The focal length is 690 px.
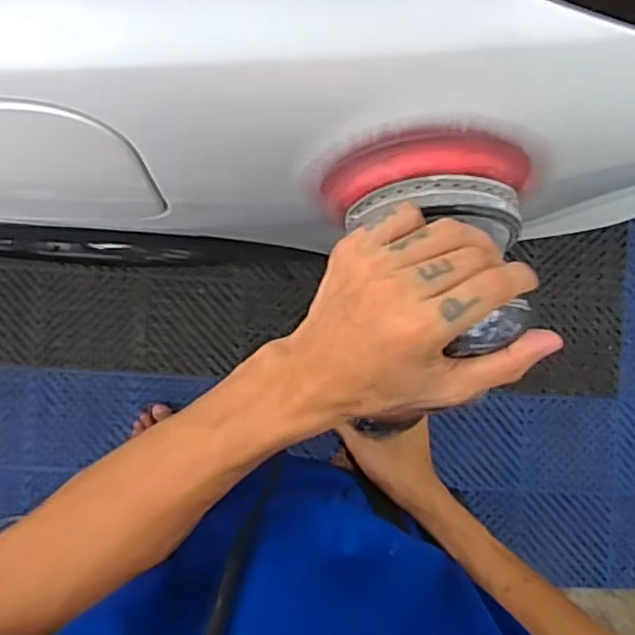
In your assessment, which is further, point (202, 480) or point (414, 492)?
point (414, 492)

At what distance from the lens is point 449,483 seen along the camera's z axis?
57.61 inches

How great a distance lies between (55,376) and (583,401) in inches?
43.46

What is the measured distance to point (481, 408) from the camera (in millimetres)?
1427

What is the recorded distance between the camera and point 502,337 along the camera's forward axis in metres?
0.334

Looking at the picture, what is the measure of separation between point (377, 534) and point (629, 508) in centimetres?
117.7

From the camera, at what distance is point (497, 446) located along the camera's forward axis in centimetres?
143.0

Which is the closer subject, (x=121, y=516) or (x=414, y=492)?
(x=121, y=516)

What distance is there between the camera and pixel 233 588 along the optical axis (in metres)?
0.335

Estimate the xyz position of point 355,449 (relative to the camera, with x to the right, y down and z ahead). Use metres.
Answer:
(0.037, 0.114, 0.605)

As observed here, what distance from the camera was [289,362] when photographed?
0.373 meters

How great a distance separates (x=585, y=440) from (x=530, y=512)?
19.3cm

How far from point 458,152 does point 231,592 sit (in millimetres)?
252

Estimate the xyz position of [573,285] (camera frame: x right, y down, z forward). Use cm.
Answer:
(55.7, -7.0, 142.7)

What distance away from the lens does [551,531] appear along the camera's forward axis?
1.444m

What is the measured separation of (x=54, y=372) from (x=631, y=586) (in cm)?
130.4

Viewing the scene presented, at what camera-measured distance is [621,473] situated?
4.740 ft

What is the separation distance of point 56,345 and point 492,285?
130.5 cm

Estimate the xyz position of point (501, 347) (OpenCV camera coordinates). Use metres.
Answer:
(0.095, 0.015, 0.342)

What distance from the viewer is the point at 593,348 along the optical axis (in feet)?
4.626
